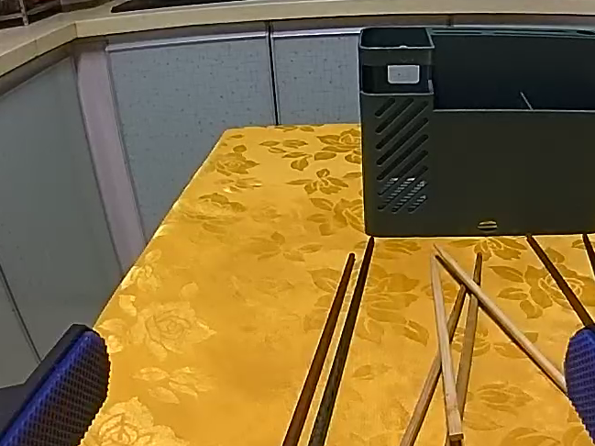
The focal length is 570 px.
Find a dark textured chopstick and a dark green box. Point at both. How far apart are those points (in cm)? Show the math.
Dark textured chopstick: at (322, 351), depth ≈ 35.3 cm
Dark green box: at (484, 131), depth ≈ 42.5 cm
Gap across the image ≈ 19.2 cm
Depth gap = 42.5 − 35.3 = 7.2 cm
Total distance = √(gap across the image² + depth gap²) = √(19.2² + 7.2²) = 20.5 cm
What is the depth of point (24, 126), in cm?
94.5
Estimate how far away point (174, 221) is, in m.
0.517
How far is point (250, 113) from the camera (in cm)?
118.4
